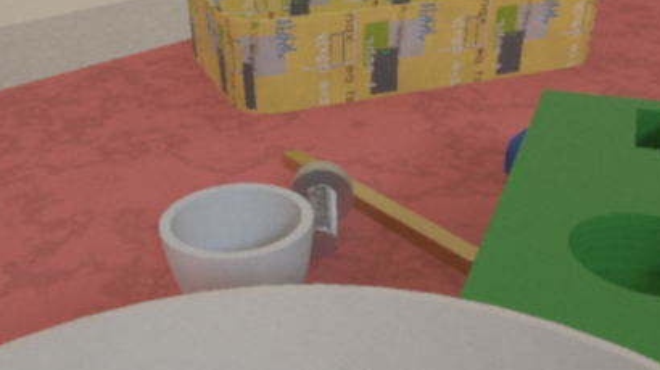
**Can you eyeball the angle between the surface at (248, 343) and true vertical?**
3°

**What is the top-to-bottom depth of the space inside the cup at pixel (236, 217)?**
3.5cm

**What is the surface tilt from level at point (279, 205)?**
85°

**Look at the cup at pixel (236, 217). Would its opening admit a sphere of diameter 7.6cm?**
nope

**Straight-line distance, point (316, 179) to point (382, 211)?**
3.6cm

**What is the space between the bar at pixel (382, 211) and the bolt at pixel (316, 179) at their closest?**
0.6cm

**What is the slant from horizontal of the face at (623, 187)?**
0°

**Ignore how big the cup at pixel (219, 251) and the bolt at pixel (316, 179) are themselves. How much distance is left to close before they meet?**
0.7cm

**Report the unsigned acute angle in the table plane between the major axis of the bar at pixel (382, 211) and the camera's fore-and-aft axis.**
36°

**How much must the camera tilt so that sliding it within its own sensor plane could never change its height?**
64°

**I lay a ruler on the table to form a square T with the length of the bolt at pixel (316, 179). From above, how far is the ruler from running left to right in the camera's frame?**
1°

